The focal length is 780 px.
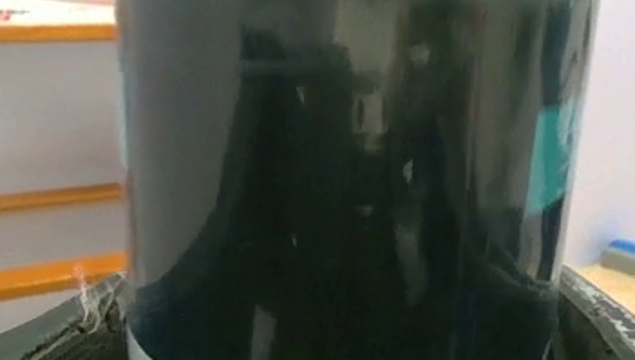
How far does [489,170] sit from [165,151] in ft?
0.119

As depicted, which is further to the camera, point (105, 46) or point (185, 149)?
point (105, 46)

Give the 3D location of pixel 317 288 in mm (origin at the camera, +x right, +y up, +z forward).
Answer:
(0, -12, 87)

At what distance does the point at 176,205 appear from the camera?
0.091 metres

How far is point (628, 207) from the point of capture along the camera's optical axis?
0.889 metres

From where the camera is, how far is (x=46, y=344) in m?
0.110

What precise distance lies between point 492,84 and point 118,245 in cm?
55.8

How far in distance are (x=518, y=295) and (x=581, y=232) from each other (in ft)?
2.703

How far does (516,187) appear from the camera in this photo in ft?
0.290

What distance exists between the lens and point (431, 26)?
7.7 cm

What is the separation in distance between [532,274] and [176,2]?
0.176 ft

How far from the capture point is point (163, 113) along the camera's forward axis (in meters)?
0.088

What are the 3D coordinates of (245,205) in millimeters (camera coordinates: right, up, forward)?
(-8, -3, 86)

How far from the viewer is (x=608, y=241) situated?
891mm

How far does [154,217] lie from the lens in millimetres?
95

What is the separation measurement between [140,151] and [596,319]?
6.8 centimetres

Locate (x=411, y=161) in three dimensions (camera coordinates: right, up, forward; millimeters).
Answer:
(10, 2, 82)

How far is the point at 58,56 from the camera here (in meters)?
0.572

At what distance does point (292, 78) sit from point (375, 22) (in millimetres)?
10
